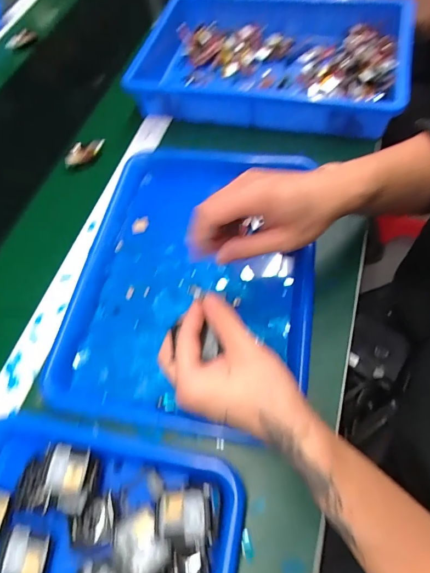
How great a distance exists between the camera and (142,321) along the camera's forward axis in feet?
1.350

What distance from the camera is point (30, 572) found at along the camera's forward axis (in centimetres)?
30.8

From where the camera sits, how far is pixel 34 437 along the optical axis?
34.9 cm

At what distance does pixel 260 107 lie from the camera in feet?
1.586

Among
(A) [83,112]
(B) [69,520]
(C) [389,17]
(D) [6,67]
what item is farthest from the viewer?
(A) [83,112]

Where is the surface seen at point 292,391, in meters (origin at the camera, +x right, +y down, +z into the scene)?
(0.054, 0.073, 0.264)

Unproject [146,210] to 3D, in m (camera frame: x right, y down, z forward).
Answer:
(-0.086, -0.096, 0.470)

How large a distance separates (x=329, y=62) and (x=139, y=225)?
14.95 inches

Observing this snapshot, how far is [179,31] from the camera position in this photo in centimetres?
58.6

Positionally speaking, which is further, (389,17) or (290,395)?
(389,17)

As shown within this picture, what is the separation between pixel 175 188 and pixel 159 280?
0.408 ft

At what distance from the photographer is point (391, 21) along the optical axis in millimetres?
534

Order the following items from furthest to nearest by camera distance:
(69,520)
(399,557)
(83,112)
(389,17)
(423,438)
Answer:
(83,112) → (389,17) → (423,438) → (69,520) → (399,557)

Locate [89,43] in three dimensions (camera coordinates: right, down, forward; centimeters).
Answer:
(-34.2, -65.9, 99.8)

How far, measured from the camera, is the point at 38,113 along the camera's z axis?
0.892m

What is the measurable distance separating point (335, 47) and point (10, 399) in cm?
64.9

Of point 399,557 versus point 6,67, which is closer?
point 399,557

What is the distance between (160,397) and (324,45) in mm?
569

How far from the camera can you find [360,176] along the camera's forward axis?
0.328 metres

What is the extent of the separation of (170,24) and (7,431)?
59.7 cm

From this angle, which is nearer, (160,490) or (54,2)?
(160,490)

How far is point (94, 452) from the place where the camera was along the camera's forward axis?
13.38 inches

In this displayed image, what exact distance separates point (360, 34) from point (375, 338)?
1.484ft
